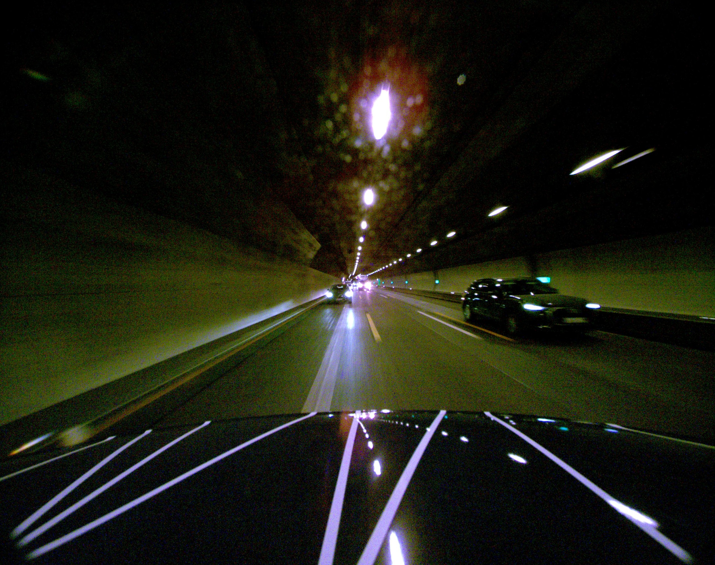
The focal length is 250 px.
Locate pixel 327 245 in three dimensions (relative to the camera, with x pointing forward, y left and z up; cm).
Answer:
(2223, 277, 354)

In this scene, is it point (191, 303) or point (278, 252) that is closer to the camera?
point (191, 303)

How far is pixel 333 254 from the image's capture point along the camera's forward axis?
29.5m

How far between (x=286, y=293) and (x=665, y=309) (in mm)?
16620

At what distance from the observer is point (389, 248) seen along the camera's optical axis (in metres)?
28.4

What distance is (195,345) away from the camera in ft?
19.8

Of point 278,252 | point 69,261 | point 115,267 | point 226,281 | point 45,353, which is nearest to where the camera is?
point 45,353

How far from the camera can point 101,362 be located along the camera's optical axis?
12.8 ft

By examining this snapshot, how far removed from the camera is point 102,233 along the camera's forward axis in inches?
161

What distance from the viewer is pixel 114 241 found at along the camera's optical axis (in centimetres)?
431

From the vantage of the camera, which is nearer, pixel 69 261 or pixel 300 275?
pixel 69 261

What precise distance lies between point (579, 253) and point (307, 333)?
14113mm

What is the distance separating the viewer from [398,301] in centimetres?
1974

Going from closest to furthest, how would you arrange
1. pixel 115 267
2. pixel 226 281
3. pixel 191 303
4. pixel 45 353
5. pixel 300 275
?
pixel 45 353
pixel 115 267
pixel 191 303
pixel 226 281
pixel 300 275

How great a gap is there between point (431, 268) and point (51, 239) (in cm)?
3705

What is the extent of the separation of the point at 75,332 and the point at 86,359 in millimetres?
426

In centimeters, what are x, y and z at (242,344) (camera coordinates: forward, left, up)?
(686, 319, -161)

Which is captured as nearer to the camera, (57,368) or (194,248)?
(57,368)

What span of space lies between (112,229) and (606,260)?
17.2 metres

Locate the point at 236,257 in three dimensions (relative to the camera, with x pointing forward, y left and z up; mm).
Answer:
(8614, 4211, 941)

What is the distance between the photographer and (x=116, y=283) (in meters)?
4.41

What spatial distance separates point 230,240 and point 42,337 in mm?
5194

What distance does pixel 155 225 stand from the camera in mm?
5072
